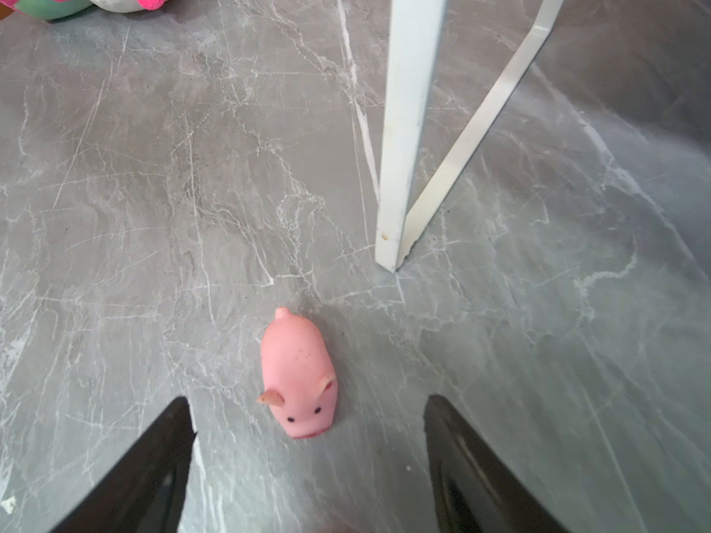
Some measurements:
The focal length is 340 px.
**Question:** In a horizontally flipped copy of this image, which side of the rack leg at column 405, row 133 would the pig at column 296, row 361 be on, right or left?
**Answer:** right

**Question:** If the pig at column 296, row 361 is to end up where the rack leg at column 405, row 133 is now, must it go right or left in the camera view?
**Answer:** right

